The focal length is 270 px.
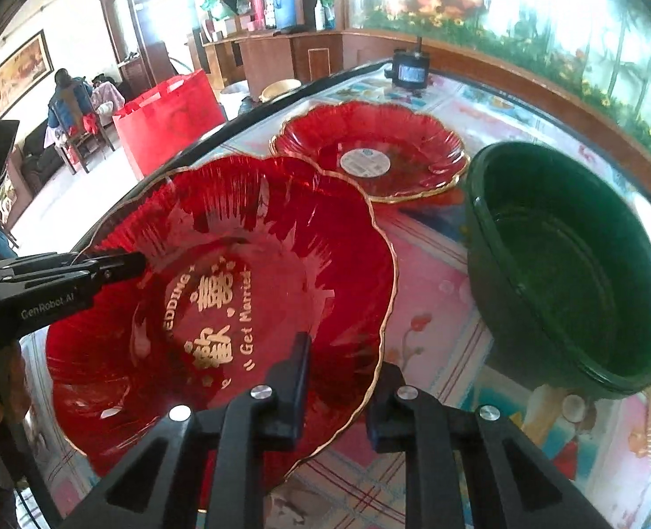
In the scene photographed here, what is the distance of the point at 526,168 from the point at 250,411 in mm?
241

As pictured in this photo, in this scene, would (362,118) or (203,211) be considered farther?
(362,118)

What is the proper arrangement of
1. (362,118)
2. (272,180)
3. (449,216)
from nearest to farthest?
(272,180) < (449,216) < (362,118)

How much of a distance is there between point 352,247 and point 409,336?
0.198ft

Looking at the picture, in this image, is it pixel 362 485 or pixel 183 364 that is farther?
pixel 183 364

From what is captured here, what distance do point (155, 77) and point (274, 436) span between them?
12.395 feet

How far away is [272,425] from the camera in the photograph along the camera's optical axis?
0.07 meters

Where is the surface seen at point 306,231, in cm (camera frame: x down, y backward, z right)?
(-2.0, -15.9, -1.1)

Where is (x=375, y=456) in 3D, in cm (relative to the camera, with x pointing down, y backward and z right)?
(9.6, -11.1, 2.4)

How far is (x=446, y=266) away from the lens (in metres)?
0.17

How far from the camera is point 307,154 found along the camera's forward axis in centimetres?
23.3

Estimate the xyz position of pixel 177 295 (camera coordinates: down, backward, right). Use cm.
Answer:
(1.9, -15.2, -9.2)

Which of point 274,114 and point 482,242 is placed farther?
point 274,114

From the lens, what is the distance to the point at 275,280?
0.15m

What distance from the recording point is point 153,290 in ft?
0.49

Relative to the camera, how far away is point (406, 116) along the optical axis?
0.25 metres

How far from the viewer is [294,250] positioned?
0.16 meters

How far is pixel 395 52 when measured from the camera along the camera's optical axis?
33.0 centimetres

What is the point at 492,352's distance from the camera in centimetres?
13.4

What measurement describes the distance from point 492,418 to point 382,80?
0.48 metres

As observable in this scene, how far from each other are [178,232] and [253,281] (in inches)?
2.58

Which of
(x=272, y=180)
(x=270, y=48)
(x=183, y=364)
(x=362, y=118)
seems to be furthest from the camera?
(x=270, y=48)

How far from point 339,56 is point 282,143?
122.7 cm
